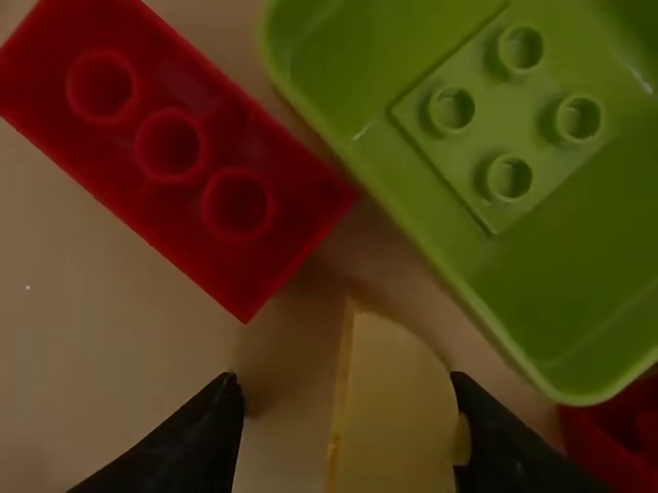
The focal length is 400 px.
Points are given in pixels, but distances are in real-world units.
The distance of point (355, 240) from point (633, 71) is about 6.5 cm.
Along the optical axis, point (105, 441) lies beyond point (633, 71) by 2.4 cm.
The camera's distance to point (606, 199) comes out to 7.2 cm.
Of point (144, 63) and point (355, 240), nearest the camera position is point (144, 63).
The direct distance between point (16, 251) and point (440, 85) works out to 10.4 cm.
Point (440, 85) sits 7.6 cm from the camera.
